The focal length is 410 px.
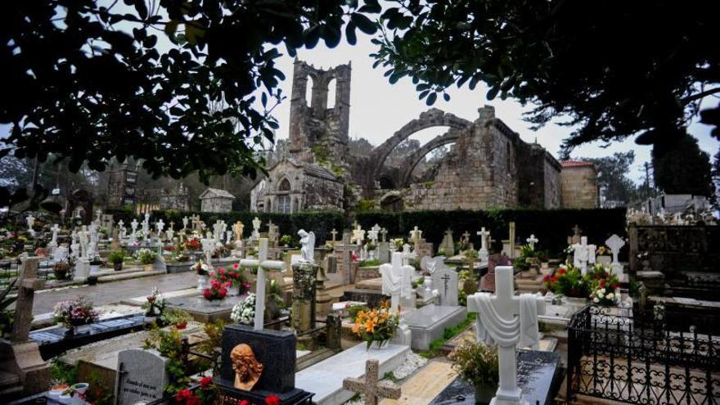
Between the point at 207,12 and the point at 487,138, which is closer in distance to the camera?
the point at 207,12

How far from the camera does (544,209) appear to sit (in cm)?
2050

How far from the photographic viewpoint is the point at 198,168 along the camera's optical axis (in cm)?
308

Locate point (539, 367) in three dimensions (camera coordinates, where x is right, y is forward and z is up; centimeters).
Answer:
(213, 487, -196)

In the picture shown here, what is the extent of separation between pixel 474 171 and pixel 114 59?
968 inches

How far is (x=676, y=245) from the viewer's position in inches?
538

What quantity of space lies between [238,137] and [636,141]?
273 centimetres

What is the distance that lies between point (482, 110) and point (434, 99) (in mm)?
23552

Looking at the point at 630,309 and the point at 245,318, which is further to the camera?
the point at 630,309

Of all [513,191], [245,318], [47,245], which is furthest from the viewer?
[513,191]

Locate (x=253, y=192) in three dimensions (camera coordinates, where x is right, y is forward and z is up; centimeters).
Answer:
(-906, 3481, 83)

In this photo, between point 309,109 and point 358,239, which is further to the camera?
point 309,109

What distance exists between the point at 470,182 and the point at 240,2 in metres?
23.8

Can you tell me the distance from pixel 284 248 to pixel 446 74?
70.6 feet

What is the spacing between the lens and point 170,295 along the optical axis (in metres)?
10.5

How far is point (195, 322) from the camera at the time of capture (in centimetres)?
783

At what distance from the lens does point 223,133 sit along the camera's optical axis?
324 cm

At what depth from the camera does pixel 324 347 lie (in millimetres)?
6680

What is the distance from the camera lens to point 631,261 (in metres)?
13.0

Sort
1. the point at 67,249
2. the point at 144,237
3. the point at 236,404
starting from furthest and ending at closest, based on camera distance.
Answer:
1. the point at 144,237
2. the point at 67,249
3. the point at 236,404

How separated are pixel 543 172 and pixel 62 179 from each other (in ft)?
157

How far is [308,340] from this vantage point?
653 centimetres

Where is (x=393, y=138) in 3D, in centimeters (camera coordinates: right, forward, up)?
(284, 3434, 534)
